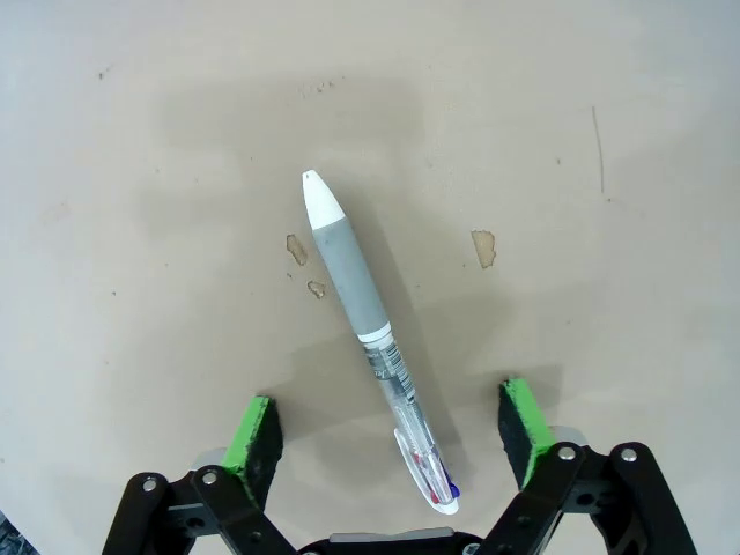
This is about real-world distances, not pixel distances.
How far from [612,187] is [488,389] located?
0.267 ft

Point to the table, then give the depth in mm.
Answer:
(578,174), 118 mm

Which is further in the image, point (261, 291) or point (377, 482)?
point (377, 482)

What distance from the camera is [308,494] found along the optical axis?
0.522 ft

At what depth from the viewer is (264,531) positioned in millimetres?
76

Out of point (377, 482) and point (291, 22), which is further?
point (377, 482)

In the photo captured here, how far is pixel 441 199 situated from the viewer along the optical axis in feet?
0.398

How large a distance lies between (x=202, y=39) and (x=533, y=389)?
0.531 ft

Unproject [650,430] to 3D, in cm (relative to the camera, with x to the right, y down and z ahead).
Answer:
(12.6, 6.6, 15.0)

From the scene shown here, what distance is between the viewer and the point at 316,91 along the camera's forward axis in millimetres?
111

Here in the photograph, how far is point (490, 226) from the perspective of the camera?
123 millimetres

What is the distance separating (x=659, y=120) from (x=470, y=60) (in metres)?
0.070

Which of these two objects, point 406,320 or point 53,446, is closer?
point 406,320

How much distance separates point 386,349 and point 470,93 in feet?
0.266

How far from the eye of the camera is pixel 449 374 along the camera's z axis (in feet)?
0.459

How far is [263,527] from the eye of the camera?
0.077 meters

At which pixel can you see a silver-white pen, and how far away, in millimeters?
(348, 279), 120 millimeters

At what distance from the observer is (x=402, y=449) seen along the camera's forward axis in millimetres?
148

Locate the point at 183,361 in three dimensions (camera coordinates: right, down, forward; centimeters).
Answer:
(-6.7, 2.8, 14.0)
